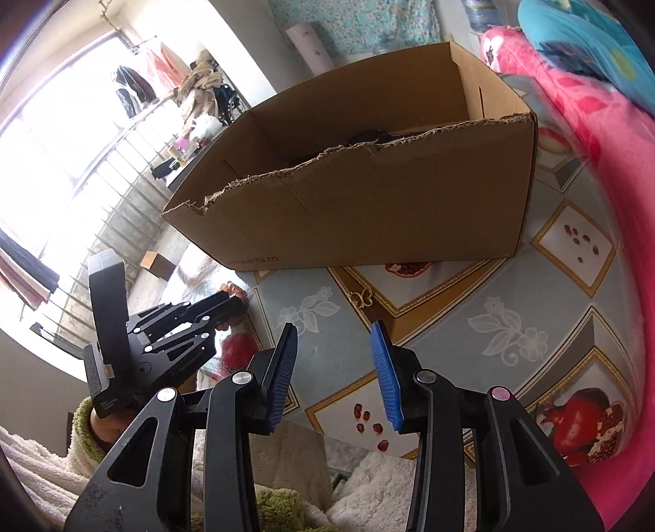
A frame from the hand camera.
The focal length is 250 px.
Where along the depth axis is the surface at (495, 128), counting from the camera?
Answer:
77 millimeters.
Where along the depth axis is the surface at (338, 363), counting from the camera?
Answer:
172 millimeters.
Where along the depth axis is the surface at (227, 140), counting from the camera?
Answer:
262 millimeters.
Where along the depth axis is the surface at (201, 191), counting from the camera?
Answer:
240 millimeters.
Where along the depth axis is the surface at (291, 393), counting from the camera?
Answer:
172 millimeters.
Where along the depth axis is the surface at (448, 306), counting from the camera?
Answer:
158 millimeters.
